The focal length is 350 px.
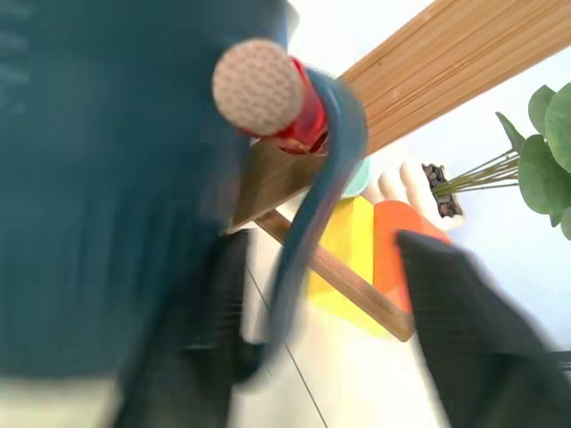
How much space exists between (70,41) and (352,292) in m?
0.130

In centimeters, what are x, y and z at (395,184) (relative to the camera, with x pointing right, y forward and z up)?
(15.2, 46.8, 3.9)

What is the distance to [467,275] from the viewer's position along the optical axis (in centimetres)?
7.3

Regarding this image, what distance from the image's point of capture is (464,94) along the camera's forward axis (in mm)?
92

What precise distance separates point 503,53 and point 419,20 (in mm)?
23

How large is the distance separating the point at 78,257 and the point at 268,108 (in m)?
0.048

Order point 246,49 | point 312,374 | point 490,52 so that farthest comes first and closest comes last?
point 312,374 > point 490,52 > point 246,49

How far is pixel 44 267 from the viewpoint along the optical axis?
0.068 m

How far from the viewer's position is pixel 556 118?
0.308 metres

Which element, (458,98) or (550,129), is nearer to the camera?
(458,98)

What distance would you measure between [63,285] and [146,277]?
0.052 feet

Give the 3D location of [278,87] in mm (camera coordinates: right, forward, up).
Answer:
(0, 58, 21)

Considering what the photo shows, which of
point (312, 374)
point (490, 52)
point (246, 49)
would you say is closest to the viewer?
point (246, 49)

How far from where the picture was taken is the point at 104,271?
0.072 metres

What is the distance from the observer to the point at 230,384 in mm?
72

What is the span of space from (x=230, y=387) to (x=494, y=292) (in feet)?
0.187

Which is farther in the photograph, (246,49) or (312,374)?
(312,374)

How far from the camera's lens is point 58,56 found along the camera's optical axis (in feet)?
0.213

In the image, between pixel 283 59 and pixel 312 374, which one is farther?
pixel 312 374

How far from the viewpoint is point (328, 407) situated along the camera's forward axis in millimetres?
288

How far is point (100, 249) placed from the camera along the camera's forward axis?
0.231ft

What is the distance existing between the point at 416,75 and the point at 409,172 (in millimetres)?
386

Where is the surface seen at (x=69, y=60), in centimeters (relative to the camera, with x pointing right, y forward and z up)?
(-4.0, 6.5, 2.9)
